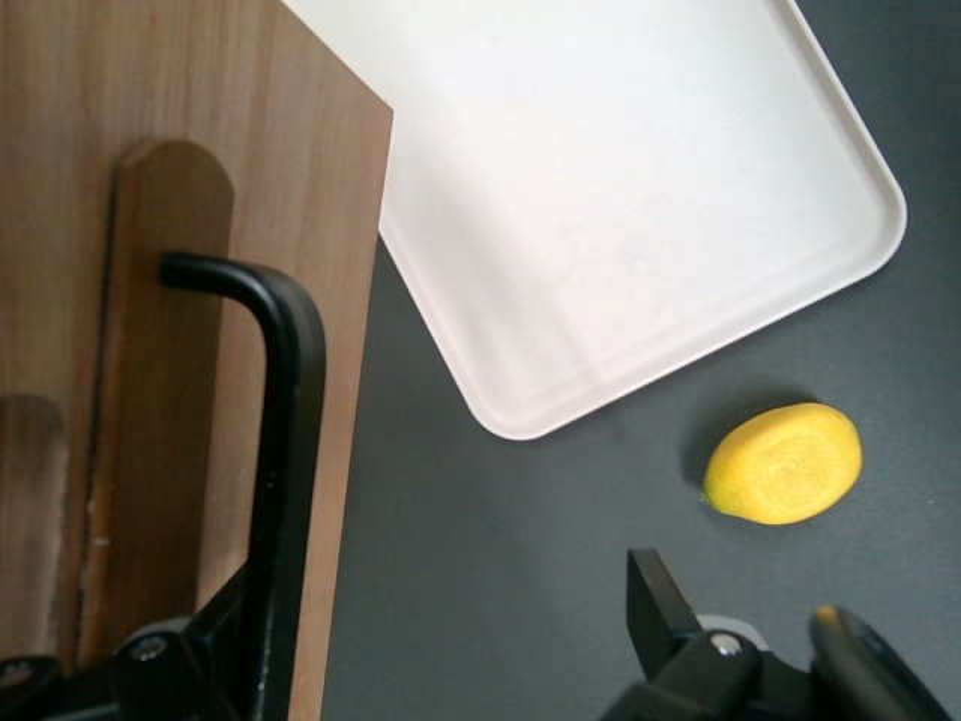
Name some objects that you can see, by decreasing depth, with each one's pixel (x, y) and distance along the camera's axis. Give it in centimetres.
white tray: [584, 203], 35.2 cm
yellow lemon: [789, 464], 30.2 cm
wooden box with handle: [132, 132], 11.0 cm

